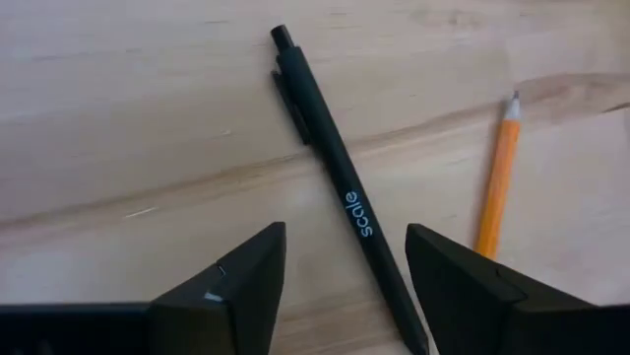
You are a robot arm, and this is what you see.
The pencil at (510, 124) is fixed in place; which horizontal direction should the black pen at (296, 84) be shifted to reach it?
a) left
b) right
b
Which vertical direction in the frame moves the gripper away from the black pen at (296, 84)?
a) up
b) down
b
